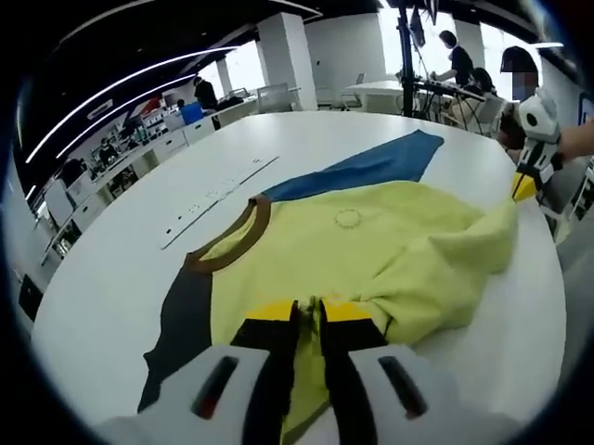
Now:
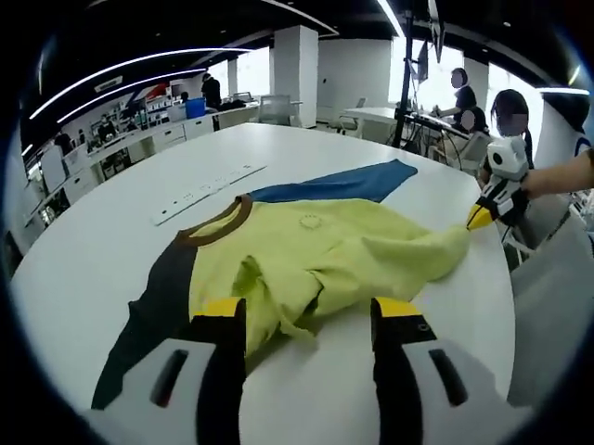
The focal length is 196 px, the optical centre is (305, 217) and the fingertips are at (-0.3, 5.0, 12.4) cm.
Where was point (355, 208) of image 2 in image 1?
[397, 192]
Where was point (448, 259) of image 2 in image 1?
[508, 243]
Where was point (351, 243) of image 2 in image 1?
[417, 248]
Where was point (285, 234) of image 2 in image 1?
[320, 238]
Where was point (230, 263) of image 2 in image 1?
[258, 289]
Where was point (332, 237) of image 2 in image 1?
[380, 236]
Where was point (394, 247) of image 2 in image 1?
[462, 242]
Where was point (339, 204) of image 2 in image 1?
[376, 190]
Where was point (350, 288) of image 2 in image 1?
[430, 315]
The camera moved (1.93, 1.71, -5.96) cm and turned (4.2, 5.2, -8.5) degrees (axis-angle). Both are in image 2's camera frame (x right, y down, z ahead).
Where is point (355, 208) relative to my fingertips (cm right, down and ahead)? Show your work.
Match in image 1: (397, 192)
Lens distortion: too large to triangulate
Depth ≈ 30.0 cm
Right of the camera = (x - centre x) * depth / focal length = (355 - 305) * 30.0 / 196 = 7.7 cm
Down from the camera = (y - centre y) * depth / focal length = (208 - 217) * 30.0 / 196 = -1.4 cm
From the fingertips = (right, down, depth) - fingertips = (7.7, -1.4, 30.0) - (-0.3, 5.0, 12.4) = (8.0, -6.4, 17.6) cm
Would the fingertips close on that exact spot? no
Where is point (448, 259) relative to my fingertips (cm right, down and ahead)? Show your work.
Match in image 1: (508, 243)
Lens distortion: too large to triangulate
Depth ≈ 19.9 cm
Right of the camera ≈ 18.4 cm
Down from the camera ≈ 5.3 cm
From the fingertips = (right, down, depth) - fingertips = (18.4, 5.3, 19.9) - (-0.3, 5.0, 12.4) = (18.7, 0.3, 7.5) cm
Would the fingertips close on that exact spot? no
